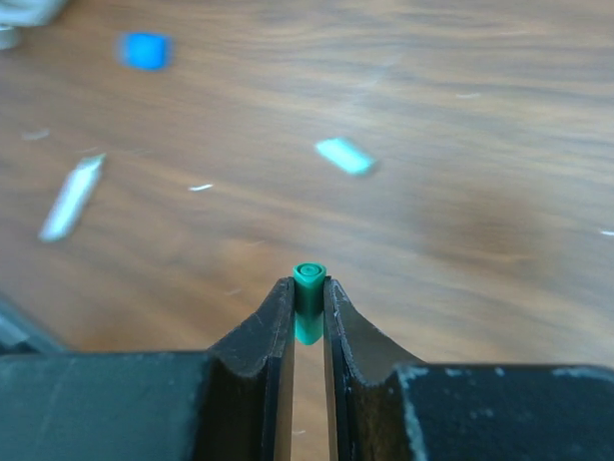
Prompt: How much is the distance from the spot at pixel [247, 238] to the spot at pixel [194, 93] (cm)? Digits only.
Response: 12.4

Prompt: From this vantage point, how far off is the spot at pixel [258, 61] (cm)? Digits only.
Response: 28.5

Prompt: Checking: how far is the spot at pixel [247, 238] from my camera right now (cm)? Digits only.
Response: 30.5

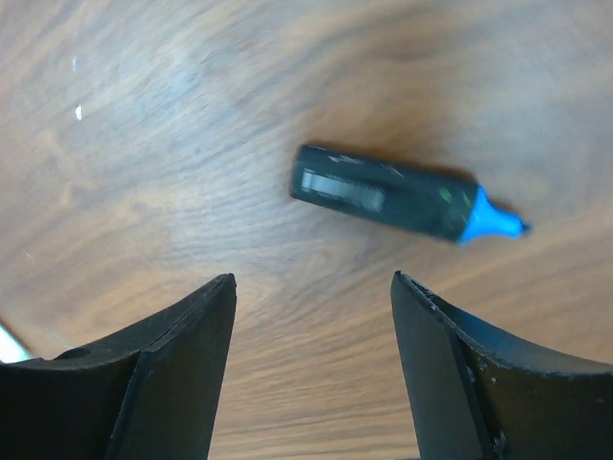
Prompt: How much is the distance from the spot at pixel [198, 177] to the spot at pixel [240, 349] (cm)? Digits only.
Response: 11.3

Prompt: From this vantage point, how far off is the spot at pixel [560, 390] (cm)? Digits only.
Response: 4.6

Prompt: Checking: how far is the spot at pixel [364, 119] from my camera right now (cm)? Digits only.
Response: 15.3

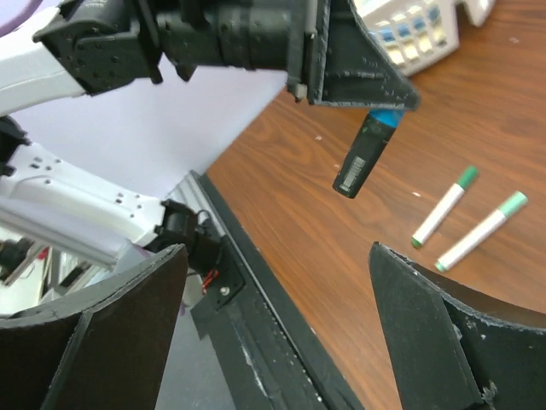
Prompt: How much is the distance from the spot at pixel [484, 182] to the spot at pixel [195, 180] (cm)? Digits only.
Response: 59.9

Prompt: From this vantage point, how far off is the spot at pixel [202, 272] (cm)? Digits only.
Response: 59.3

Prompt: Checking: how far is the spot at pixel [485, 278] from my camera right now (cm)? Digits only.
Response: 35.6

